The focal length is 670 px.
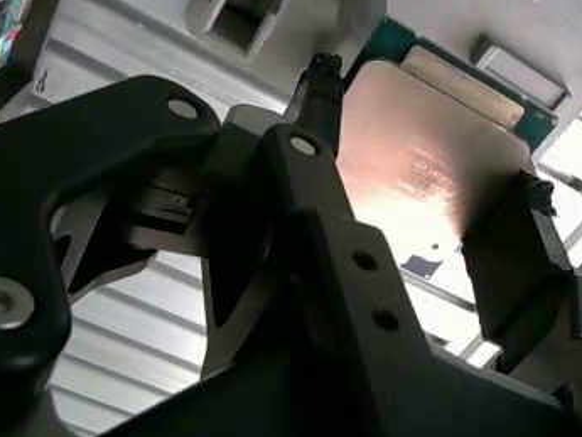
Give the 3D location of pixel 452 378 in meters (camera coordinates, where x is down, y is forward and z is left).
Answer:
(0.020, 0.082, -0.020)

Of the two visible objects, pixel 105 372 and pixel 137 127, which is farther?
pixel 105 372

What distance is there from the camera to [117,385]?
1.817 feet

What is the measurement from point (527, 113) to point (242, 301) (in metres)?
0.08

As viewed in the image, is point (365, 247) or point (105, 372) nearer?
point (365, 247)

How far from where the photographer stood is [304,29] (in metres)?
0.36

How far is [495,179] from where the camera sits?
0.14 metres

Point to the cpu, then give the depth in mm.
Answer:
(422, 178), 146 mm

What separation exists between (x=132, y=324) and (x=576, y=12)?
371 mm

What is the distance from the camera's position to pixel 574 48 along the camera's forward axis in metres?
0.35

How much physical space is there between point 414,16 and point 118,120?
286mm

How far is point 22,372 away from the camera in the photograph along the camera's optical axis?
6.4 centimetres

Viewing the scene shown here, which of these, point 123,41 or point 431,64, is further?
point 123,41

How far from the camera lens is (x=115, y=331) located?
20.41 inches

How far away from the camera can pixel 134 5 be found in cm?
37.4

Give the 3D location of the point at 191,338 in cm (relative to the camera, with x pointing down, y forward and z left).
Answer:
(8.9, 51.6, 7.3)

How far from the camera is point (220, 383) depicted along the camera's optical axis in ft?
0.24
